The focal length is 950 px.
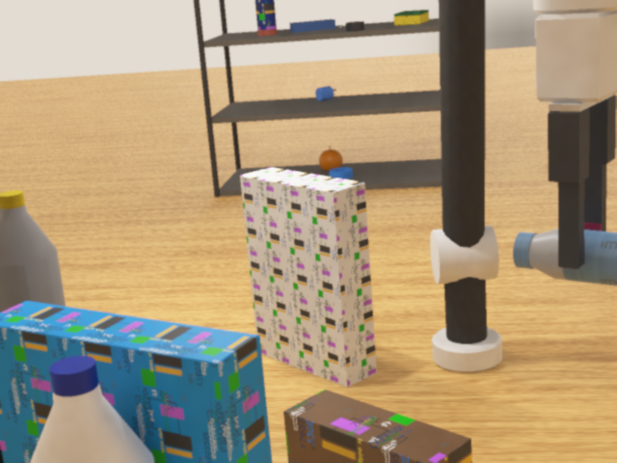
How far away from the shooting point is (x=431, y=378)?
1287mm

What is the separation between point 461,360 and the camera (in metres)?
1.288

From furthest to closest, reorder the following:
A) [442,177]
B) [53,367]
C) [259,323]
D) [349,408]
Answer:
1. [259,323]
2. [442,177]
3. [349,408]
4. [53,367]

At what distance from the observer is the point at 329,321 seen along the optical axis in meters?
1.274

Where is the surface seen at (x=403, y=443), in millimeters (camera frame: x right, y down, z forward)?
(98, 218, 980)

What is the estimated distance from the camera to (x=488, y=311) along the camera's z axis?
4.947 feet

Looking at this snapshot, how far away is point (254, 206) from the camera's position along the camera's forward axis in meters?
1.336

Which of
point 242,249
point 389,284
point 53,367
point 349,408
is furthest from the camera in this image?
point 242,249

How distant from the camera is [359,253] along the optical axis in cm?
125.5

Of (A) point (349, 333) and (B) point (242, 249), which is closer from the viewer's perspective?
(A) point (349, 333)

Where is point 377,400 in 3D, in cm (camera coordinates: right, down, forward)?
(8.9, 21.9, 123.5)

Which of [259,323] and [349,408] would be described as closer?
[349,408]

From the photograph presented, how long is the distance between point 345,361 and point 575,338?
1.164 ft

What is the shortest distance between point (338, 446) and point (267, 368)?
0.353 metres

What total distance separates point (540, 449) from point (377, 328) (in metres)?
0.432

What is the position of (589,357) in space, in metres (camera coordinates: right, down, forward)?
(0.387, 0.173, 1.312)

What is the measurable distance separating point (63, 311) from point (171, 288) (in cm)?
99.0

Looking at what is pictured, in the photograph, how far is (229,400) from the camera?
25.24 inches

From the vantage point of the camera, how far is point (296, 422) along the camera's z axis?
106.1 cm

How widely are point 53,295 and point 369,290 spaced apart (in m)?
0.410

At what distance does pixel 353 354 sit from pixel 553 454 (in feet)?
1.019

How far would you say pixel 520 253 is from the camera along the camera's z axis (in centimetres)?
78.1

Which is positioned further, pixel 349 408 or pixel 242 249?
pixel 242 249
